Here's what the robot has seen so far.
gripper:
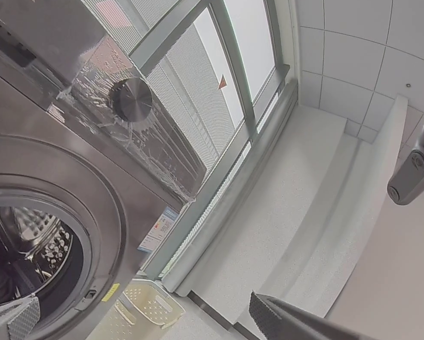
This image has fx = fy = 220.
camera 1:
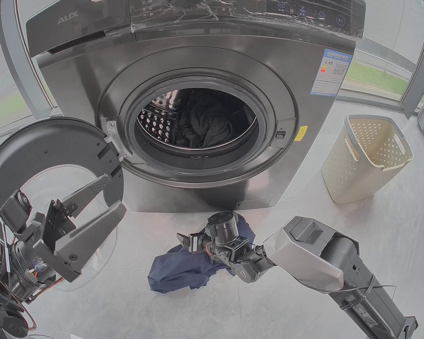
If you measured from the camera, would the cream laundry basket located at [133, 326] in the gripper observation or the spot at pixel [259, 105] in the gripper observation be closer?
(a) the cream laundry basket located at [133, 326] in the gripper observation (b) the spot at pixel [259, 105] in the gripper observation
a
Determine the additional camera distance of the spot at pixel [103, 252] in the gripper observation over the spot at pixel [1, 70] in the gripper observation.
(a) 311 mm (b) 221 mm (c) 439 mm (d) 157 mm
b
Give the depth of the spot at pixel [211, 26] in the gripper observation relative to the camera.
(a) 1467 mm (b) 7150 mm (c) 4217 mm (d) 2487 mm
a
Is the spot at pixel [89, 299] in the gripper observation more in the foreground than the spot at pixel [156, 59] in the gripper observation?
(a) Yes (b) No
a
